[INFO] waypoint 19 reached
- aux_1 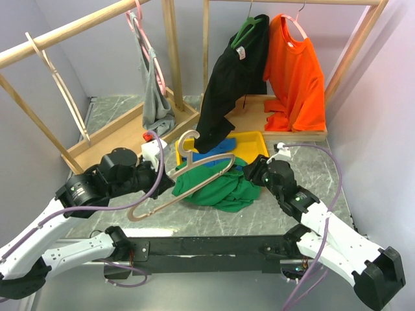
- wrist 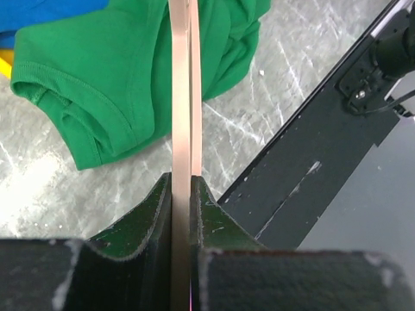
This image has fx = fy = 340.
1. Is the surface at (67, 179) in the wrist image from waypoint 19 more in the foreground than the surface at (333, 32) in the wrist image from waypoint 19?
Yes
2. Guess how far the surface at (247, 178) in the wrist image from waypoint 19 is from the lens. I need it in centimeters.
45
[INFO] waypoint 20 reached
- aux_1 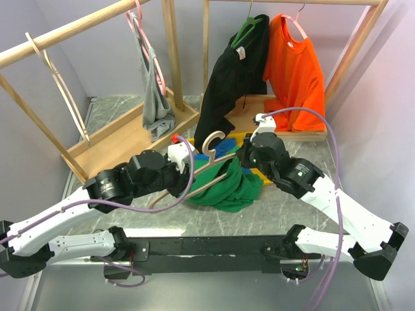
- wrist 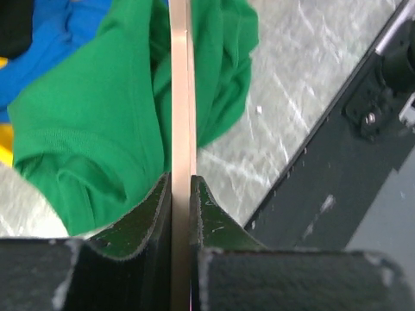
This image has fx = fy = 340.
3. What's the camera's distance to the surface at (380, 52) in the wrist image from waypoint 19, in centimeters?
50
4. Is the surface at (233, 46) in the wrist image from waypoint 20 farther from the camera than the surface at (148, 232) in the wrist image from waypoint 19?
Yes
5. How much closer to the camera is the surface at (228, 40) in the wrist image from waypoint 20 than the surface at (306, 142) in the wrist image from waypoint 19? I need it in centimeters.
11
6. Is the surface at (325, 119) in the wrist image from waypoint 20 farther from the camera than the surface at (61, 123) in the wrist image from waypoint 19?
Yes
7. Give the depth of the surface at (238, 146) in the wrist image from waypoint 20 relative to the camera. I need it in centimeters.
44
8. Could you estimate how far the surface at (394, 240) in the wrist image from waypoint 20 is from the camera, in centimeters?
45
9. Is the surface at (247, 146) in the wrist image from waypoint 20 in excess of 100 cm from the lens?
No
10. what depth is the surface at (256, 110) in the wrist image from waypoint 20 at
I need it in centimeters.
45
